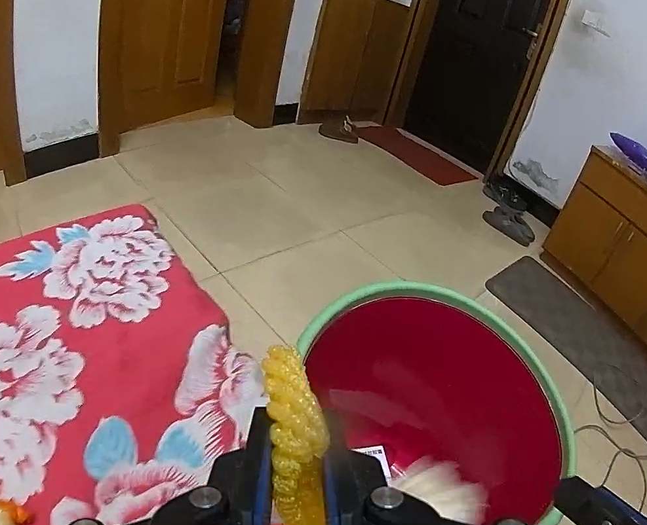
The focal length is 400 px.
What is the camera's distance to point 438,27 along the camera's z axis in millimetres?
2318

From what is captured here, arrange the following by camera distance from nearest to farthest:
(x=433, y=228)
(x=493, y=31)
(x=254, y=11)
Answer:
(x=433, y=228), (x=254, y=11), (x=493, y=31)

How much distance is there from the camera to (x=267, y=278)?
1167mm

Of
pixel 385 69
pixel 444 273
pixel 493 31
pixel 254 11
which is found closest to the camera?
pixel 444 273

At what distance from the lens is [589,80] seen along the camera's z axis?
1.63 meters

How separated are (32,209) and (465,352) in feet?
4.95

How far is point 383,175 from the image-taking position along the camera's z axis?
196.5cm

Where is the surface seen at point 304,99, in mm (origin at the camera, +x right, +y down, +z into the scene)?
(-102, -974, 2255)

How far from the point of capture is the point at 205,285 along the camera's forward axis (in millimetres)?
1092

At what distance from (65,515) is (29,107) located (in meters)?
1.69

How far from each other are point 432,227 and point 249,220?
2.483 ft

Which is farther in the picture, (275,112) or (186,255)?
(275,112)

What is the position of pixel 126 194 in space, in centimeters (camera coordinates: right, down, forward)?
(-73.9, -27.6, 138.8)

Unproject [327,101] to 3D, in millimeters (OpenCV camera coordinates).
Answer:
(33, -1006, 2375)

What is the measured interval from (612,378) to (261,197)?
4.904 ft

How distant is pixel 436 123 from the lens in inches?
101.42

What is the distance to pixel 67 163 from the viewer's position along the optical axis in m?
1.48

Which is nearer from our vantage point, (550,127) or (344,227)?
(344,227)

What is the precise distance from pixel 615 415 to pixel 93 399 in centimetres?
143.5

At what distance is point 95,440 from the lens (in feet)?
0.58

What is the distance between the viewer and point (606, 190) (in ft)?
4.31

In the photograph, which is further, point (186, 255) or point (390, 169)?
point (390, 169)

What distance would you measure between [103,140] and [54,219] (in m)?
0.54
